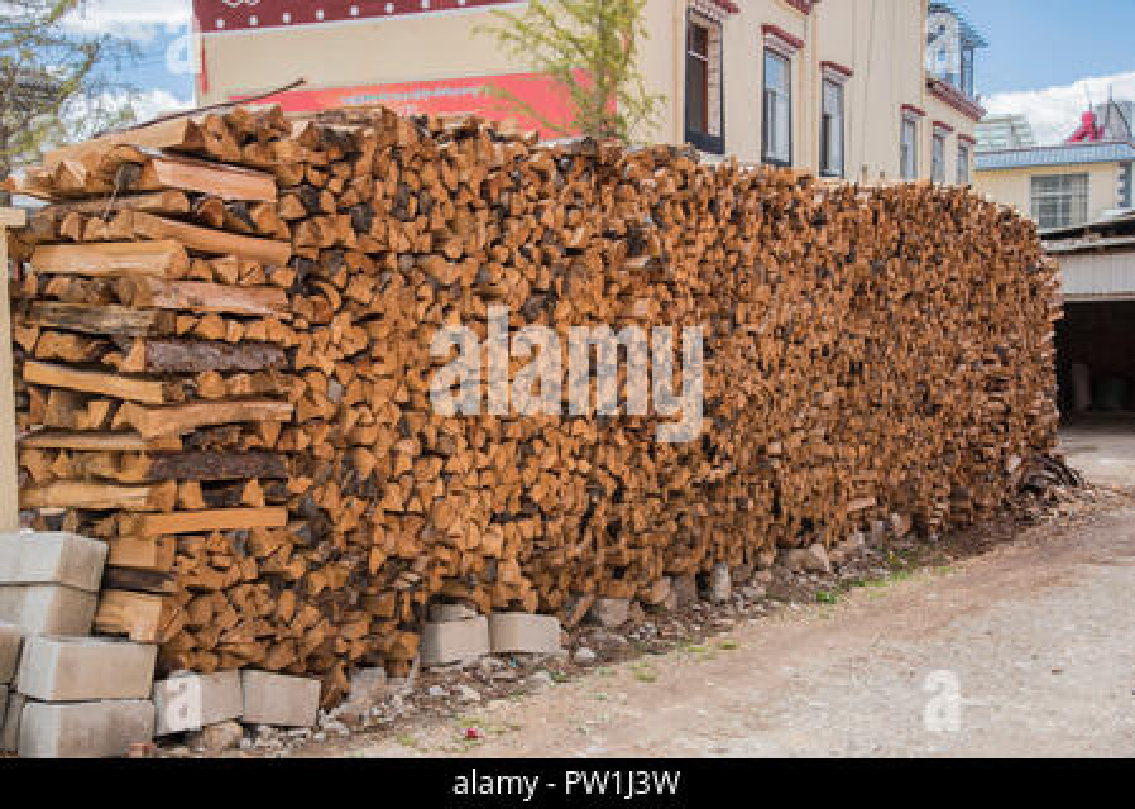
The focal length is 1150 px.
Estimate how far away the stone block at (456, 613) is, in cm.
541.8
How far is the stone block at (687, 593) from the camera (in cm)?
698.4
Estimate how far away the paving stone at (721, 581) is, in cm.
716.8
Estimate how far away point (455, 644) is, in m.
5.371
